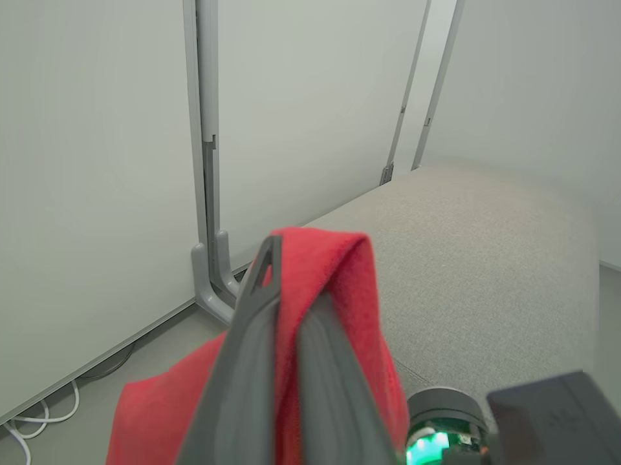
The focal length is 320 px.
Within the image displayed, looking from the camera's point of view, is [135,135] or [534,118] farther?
[534,118]

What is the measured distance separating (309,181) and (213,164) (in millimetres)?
425

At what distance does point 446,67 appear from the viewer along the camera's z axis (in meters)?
1.26

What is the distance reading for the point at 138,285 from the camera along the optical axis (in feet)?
2.21

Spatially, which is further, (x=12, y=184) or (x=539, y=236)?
(x=539, y=236)

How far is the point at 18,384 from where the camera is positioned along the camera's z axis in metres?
0.53

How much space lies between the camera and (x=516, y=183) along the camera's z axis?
3.576 feet

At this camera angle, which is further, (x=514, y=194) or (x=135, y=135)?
(x=514, y=194)

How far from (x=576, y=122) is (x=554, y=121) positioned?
2.52 inches

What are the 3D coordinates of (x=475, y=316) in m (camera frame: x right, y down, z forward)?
(0.240, 0.122, 0.477)

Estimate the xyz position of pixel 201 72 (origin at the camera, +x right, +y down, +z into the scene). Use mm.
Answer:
(-218, -322, 606)

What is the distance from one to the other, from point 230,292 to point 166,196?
0.35 metres

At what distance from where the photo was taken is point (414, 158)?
1.48 m

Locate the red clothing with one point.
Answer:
[332,284]

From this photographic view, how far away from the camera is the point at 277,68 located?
75.5cm

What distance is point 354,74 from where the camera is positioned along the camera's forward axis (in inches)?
40.45

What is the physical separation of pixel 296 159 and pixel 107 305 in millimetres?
636

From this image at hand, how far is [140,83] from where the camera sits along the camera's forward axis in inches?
20.27
